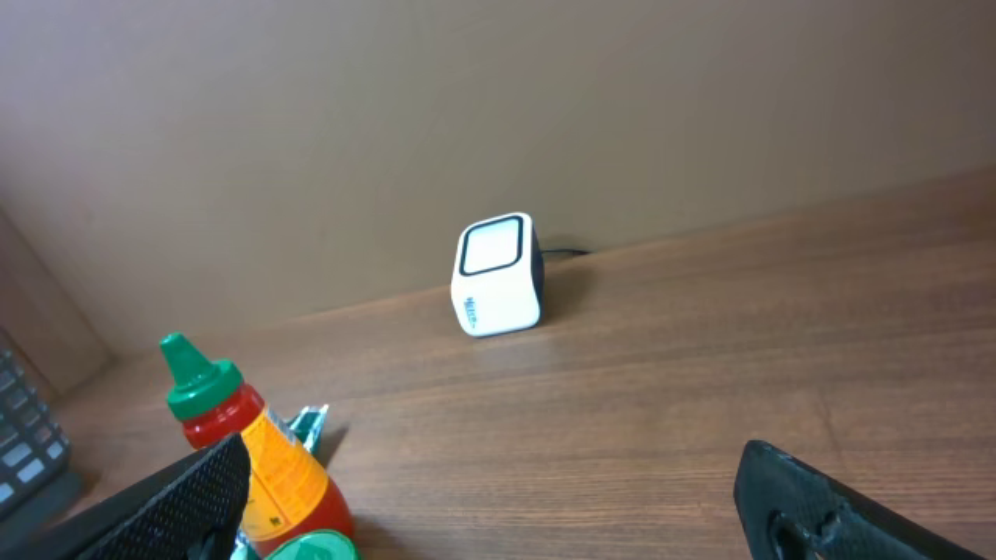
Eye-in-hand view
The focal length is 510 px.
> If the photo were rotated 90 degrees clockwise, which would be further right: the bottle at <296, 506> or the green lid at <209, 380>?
The green lid
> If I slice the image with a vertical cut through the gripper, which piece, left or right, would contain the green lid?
Left
